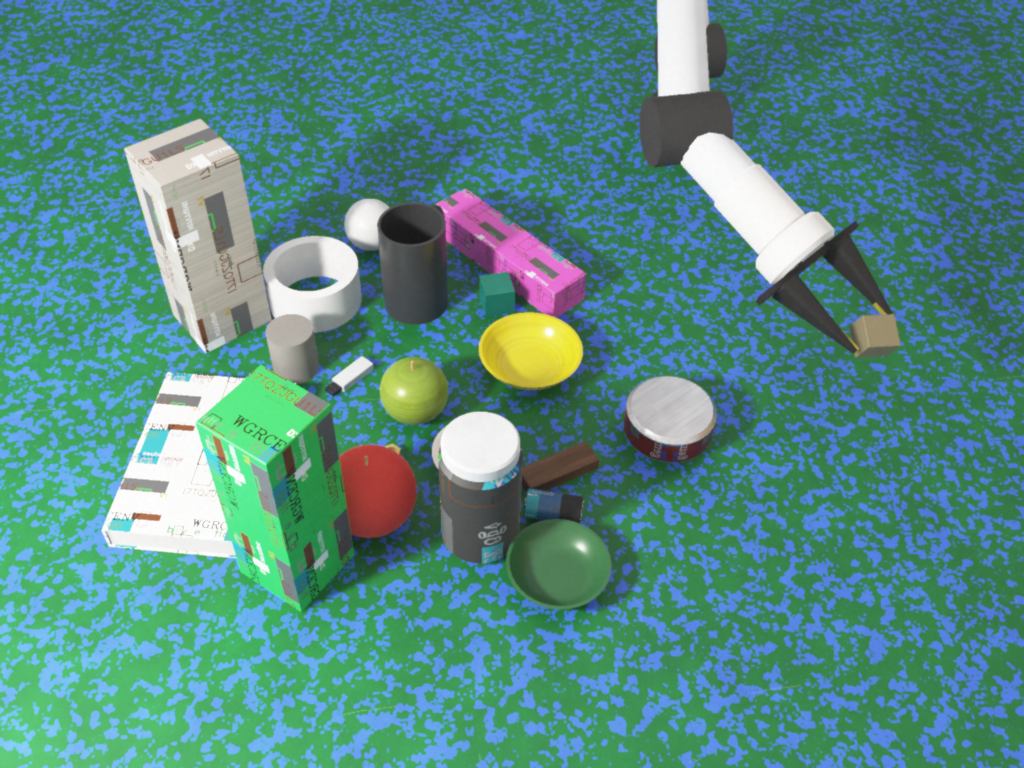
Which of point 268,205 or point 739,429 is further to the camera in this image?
point 268,205

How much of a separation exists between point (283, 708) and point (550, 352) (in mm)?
442

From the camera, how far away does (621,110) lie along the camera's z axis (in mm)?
1392

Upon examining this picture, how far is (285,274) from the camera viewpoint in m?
1.140

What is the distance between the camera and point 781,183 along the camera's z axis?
1.296 m

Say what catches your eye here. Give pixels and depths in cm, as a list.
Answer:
- cylinder (293, 347): 102.2 cm

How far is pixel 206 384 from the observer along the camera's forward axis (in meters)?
1.023

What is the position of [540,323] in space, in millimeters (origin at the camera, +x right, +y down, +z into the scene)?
(29, -62, 1098)

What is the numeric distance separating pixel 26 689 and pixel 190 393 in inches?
11.80

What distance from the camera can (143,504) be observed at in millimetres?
929

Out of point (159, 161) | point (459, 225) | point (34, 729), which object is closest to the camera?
point (34, 729)

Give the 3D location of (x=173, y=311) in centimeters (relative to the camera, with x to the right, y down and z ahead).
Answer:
(-35.2, -7.5, 111.2)

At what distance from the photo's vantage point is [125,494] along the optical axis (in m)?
0.935

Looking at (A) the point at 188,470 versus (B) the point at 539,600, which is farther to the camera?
(A) the point at 188,470

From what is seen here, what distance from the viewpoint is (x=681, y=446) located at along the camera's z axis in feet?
3.223

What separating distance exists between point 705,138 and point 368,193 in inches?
17.83

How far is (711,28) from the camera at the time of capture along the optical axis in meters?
1.272

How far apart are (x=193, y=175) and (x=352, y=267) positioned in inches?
8.22
